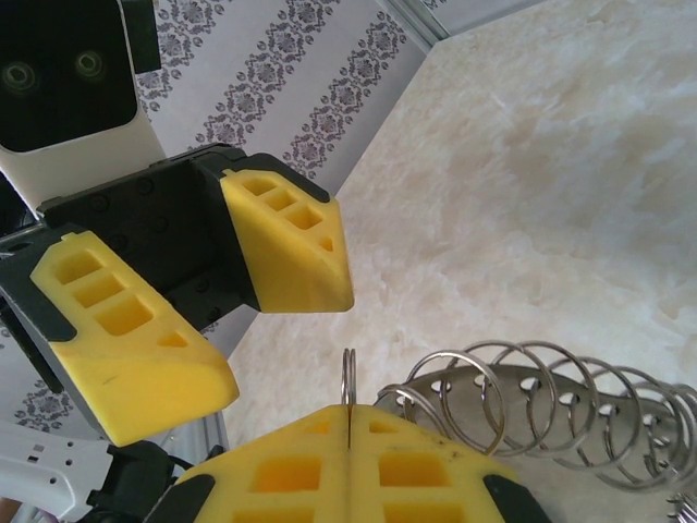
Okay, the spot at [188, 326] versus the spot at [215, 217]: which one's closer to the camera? The spot at [188, 326].
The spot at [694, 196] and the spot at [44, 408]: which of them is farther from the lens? The spot at [44, 408].
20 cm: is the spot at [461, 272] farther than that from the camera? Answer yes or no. Yes.
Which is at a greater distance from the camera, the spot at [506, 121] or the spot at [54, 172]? The spot at [506, 121].
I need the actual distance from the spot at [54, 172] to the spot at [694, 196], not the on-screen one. 33.4 cm.
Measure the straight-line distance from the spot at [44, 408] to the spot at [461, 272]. 71.5 cm.
